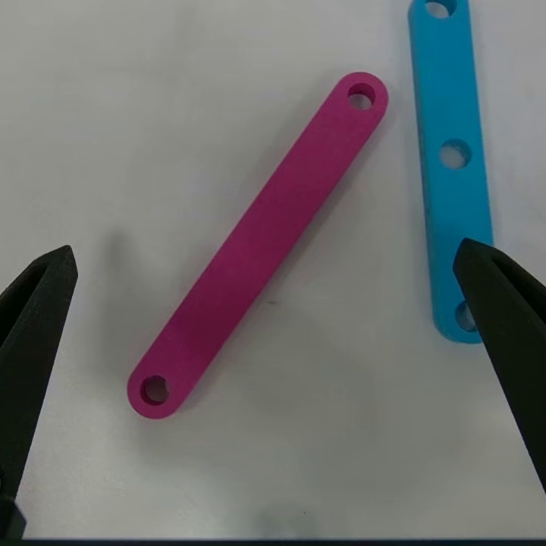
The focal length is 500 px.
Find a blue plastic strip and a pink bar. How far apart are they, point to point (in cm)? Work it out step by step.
Blue plastic strip: pixel (447, 103), depth ≈ 15.6 cm
Pink bar: pixel (262, 240), depth ≈ 15.1 cm
Difference in the image plane ≈ 7.3 cm
Depth difference = 15.6 − 15.1 = 0.5 cm
Total distance = √(difference in the image plane² + depth difference²) = √(7.3² + 0.5²) = 7.3 cm
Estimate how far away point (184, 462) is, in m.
0.153
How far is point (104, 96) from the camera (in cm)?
17.0
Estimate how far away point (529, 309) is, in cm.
9.6
